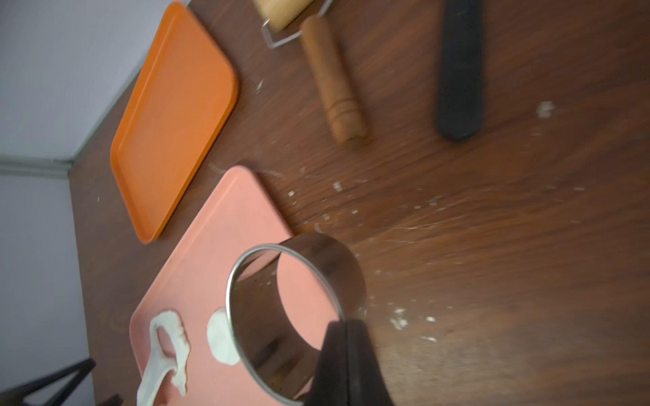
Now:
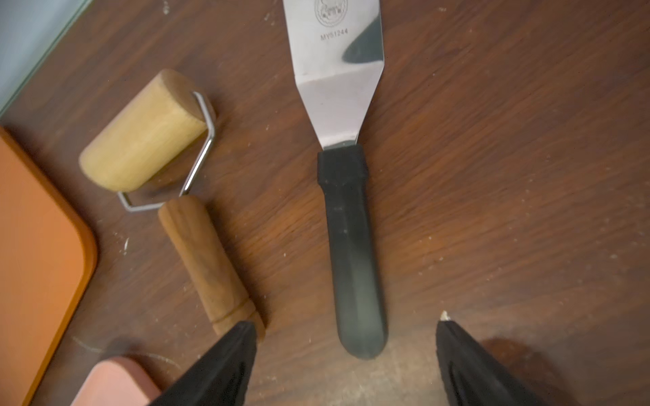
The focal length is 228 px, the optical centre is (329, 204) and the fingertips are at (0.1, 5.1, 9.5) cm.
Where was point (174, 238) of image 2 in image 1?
[310, 46]
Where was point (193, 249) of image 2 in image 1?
[323, 52]
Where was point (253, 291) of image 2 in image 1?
[360, 103]
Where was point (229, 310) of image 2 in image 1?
[346, 99]
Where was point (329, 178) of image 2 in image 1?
out of view
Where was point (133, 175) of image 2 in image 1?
[285, 6]
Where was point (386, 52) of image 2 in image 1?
out of view
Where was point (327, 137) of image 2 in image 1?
out of view
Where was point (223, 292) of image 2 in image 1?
[341, 86]
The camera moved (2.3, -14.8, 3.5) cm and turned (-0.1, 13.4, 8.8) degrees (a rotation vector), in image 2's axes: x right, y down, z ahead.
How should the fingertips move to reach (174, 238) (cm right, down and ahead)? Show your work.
Same point in image 1: (310, 46)
Lens distortion: small, but non-square pixels can throw off triangulation
Depth ≈ 16.1 cm
Right of the camera ≈ -11.0 cm
Down from the camera ≈ 2.2 cm
Offset = (right, down, depth) − fingertips = (-11.0, 2.2, 16.1) − (0.1, 5.1, 9.5) = (-11.1, -2.9, 6.6) cm
Between the fingers? no
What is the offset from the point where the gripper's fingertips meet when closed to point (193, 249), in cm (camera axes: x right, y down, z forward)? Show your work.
Same point in image 1: (323, 52)
Lens distortion: small, but non-square pixels can throw off triangulation
Depth ≈ 15.9 cm
Right of the camera ≈ -9.5 cm
Down from the camera ≈ 2.9 cm
Offset = (right, down, depth) − fingertips = (-9.5, 2.9, 15.9) − (0.1, 5.1, 9.5) = (-9.6, -2.2, 6.4) cm
Between the fingers? no
